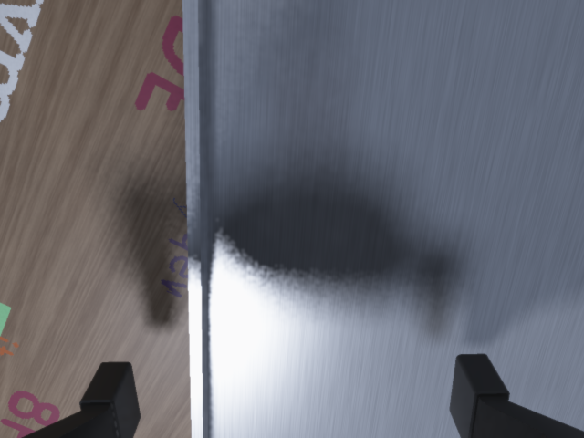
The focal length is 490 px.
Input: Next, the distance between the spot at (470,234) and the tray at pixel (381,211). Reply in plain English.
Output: Roughly 3.0 cm in a straight line.
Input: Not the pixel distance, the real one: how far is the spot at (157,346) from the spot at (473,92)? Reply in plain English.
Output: Around 13.7 cm, point to point.
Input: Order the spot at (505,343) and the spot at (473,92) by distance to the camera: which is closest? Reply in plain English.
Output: The spot at (473,92) is nearer the lens.
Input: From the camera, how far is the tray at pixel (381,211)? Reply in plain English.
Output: It's about 15.5 cm away.
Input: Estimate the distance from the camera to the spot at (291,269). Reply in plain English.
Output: That's 16.4 cm.
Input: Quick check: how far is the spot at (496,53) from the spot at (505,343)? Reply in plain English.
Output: ~9.8 cm
